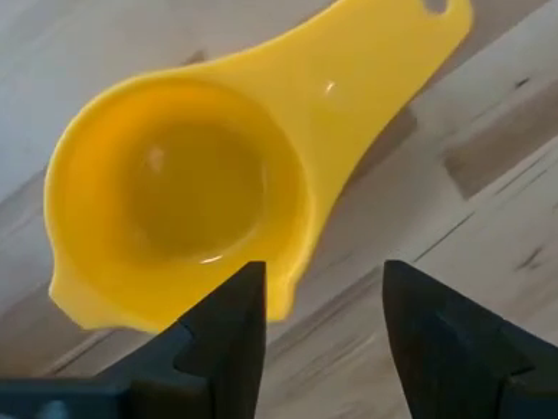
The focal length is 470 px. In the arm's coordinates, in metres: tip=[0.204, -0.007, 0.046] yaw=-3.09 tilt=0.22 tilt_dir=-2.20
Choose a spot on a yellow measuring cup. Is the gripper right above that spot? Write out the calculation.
Yellow measuring cup: pixel (186, 206)
Going straight down, the gripper lands at: (313, 256)
Offset right in the image ~ -0.038 m
Offset up in the image ~ 0.009 m
Image right, in the arm's axes = (cos(yaw), sin(yaw)) = (cos(-3.09), sin(-3.09)) = (-0.999, -0.052)
Image up, in the arm's axes = (-sin(yaw), cos(yaw)) = (0.052, -0.999)
Move = offset right * image right + offset up * image up = -0.038 * (-0.999, -0.052) + 0.009 * (0.052, -0.999) = (0.038, -0.007) m
New position = tip + move = (0.204, -0.007) + (0.038, -0.007) = (0.242, -0.014) m
Distance to move = sqrt(0.038**2 + (-0.007)**2) = 0.039 m
Lined up (within 0.02 m)? 0.039 >= 0.02, so no
